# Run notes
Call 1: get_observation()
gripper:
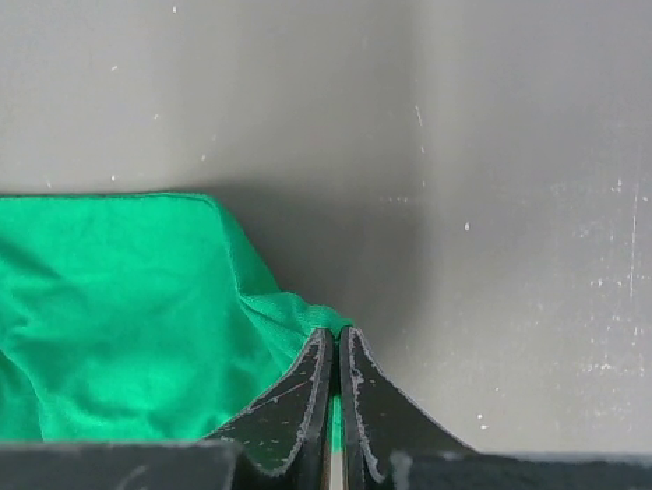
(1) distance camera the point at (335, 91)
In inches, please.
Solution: 8.8
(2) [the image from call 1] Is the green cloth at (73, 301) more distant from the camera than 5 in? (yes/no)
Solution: yes
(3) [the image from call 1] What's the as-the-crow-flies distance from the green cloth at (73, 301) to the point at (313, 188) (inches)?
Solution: 5.1
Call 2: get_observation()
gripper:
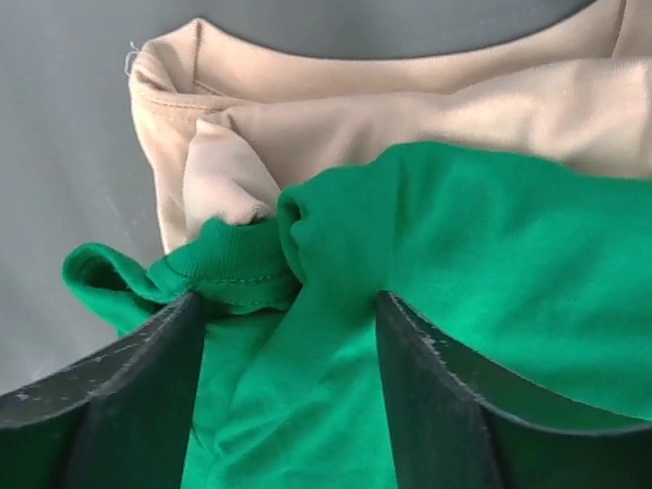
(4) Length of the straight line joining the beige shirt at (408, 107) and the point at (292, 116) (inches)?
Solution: 1.6
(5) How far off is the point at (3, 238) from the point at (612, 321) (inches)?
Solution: 10.0
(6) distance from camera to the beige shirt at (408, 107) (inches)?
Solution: 6.9
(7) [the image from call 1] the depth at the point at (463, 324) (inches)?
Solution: 9.0
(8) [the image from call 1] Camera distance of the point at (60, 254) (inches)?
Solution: 10.5
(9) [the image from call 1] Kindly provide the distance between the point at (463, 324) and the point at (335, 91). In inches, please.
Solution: 4.3
